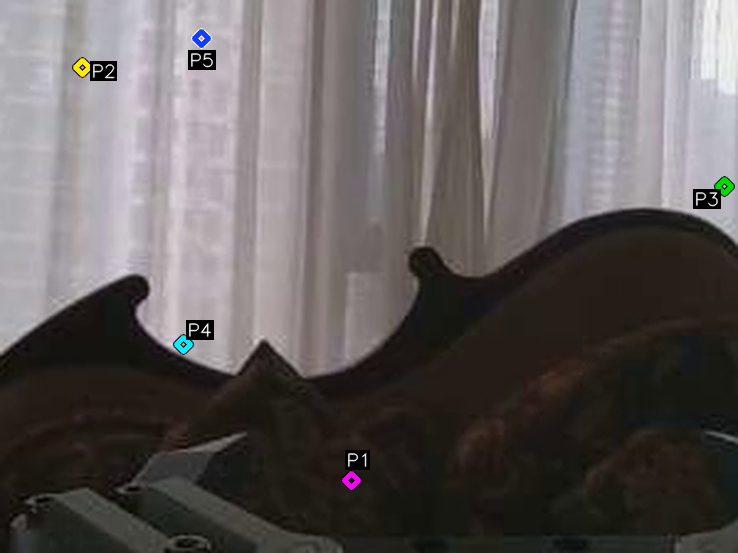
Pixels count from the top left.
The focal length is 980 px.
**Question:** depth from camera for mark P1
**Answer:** roughly 1.50 m

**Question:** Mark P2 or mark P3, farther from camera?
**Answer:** mark P3

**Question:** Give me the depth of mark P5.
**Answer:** roughly 2.35 m

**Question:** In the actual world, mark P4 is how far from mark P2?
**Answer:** roughly 0.70 m

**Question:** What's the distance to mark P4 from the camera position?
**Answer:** roughly 2.38 m

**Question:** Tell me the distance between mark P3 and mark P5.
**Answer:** roughly 1.51 m

